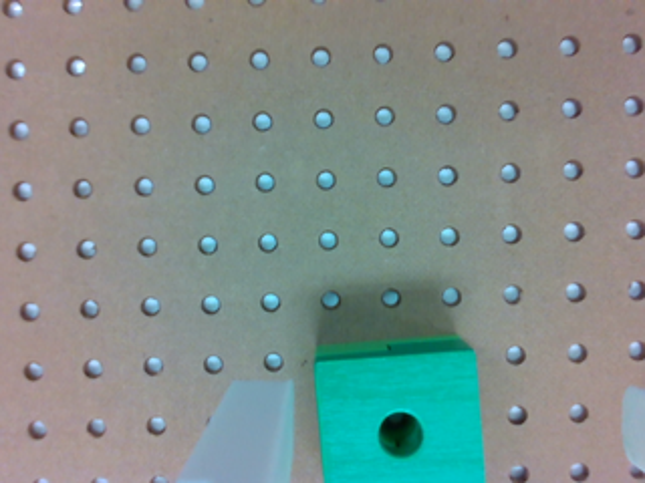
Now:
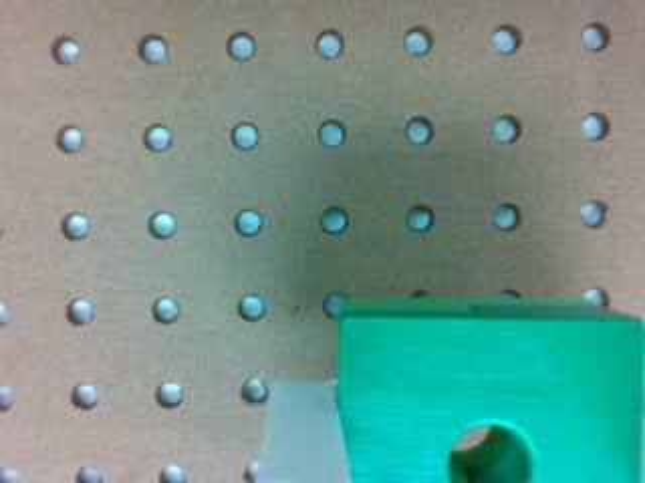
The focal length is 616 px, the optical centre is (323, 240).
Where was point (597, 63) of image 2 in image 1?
[512, 190]
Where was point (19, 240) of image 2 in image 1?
[112, 317]
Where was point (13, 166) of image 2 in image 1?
[107, 266]
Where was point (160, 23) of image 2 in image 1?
[208, 167]
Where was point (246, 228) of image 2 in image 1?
[269, 306]
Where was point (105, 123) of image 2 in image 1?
[171, 236]
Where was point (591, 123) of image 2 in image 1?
[509, 230]
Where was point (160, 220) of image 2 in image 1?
[209, 301]
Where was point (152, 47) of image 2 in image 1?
[202, 183]
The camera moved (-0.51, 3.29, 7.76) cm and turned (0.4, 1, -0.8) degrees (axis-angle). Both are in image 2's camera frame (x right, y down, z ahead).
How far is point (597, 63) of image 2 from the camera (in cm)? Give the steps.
Match in image 1: (512, 190)
Lens distortion: small
Without the rotation = (512, 190) rotated by (-0.4, -1, 0.8) degrees = (501, 197)
Parallax in y = 197 - 63 = 134 px
Pixels from centre = 197 - 240 = -43 px
Depth = (focal length * move down - pixels from centre * move ahead) / parallax = (616 * 3.29 - (-43) * 7.76) / 134 = (2026.64 - (-333.68)) / 134 = 2360.32 / 134 = 17.6 cm
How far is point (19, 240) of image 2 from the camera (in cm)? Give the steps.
Match in image 1: (112, 317)
Lens distortion: small
Without the rotation = (112, 317) rotated by (-0.4, -1, 0.8) degrees = (99, 319)
Parallax in x = 99 - 19 = 80 px
Pixels from centre = 99 - 323 = -224 px
Depth = (focal length * move right - pixels from centre * move ahead) / parallax = (616 * (-0.51) - (-224) * 7.76) / 80 = (-314.16 - (-1738.24)) / 80 = 1424.08 / 80 = 17.8 cm
